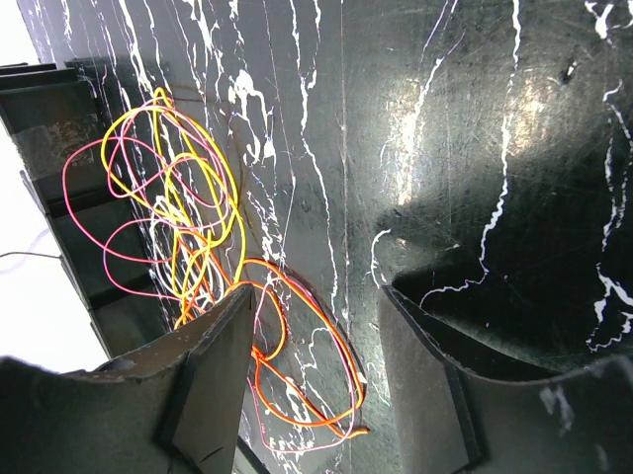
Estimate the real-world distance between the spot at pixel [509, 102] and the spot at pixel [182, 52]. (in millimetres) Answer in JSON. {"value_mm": 177}
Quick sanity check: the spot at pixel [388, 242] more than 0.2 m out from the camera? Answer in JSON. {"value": false}
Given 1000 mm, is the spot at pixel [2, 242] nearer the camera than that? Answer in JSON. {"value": true}
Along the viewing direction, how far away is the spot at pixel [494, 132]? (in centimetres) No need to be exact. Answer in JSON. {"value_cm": 10}
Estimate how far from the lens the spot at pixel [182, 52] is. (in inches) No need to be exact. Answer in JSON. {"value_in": 8}
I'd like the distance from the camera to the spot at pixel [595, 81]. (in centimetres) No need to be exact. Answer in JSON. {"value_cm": 8}
